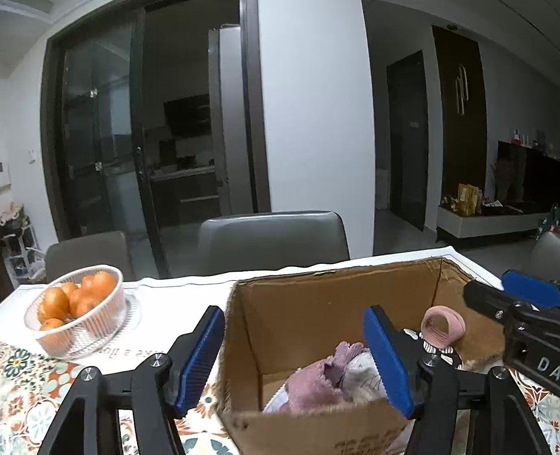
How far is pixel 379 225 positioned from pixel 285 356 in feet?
9.519

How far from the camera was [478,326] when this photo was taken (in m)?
0.178

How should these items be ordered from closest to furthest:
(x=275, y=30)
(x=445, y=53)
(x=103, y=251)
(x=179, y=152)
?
1. (x=103, y=251)
2. (x=275, y=30)
3. (x=445, y=53)
4. (x=179, y=152)

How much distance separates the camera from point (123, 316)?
1.386 feet

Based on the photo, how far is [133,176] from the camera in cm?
139.4

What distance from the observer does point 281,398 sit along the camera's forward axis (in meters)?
0.235

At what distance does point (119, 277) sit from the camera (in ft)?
1.446

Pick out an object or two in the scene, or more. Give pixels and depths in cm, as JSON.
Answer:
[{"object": "cardboard box", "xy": [318, 432], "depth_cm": 11.5}]

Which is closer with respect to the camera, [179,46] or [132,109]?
[132,109]

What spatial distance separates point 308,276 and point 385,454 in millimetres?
198

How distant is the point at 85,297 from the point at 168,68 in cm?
355.3

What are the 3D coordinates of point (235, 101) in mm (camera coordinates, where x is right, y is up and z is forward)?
(-261, 717, 1324)

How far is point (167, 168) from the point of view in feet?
10.937

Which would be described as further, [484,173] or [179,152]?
[179,152]

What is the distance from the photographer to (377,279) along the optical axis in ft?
0.813

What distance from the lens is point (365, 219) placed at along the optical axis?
56.36 inches

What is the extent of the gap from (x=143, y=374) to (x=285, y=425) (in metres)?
0.088

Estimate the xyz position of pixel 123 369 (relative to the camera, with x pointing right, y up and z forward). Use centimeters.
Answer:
(-24.8, -21.3, 29.9)
